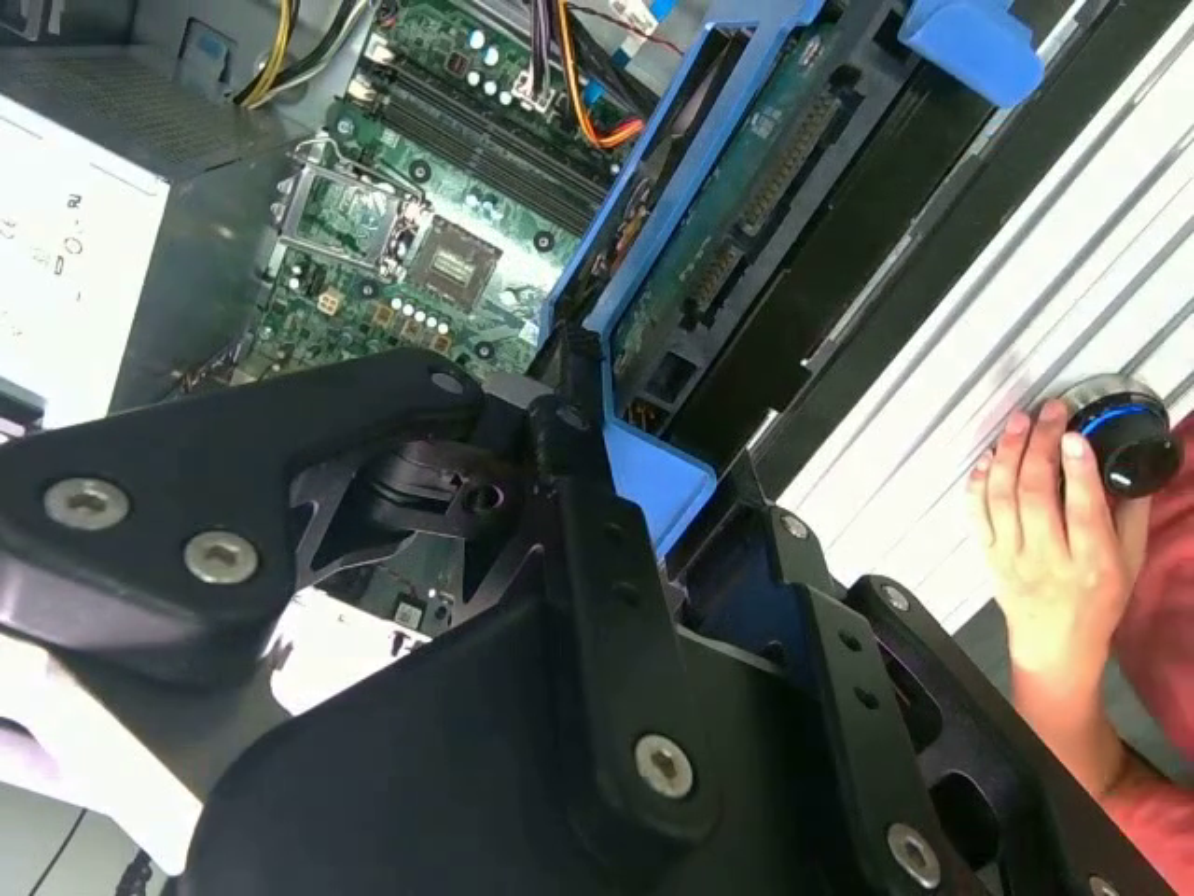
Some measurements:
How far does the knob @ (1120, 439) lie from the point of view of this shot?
0.433 m.

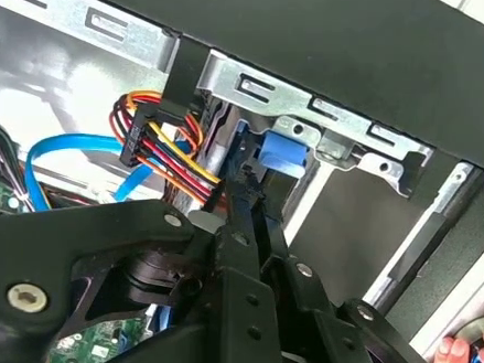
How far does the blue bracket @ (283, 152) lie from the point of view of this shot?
0.157 m.

